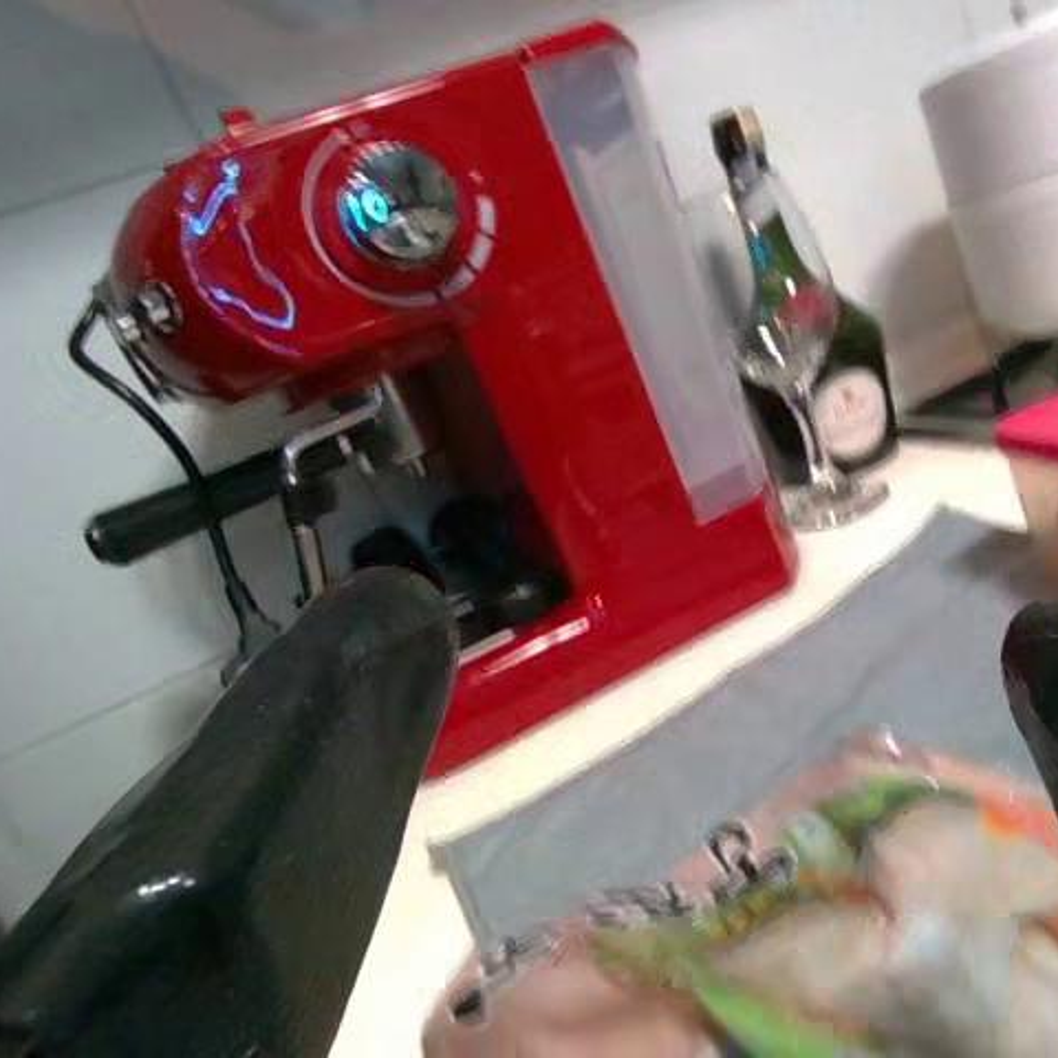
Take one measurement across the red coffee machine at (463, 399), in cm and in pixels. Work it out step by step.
True size ≈ 27.9 cm
Endpoints: (171, 497), (714, 316)
Apparent size = sqrt((714 - 171)^2 + (497 - 316)^2) = 572 px
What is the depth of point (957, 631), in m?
0.342
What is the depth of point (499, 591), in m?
0.423
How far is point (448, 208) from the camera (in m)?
0.364
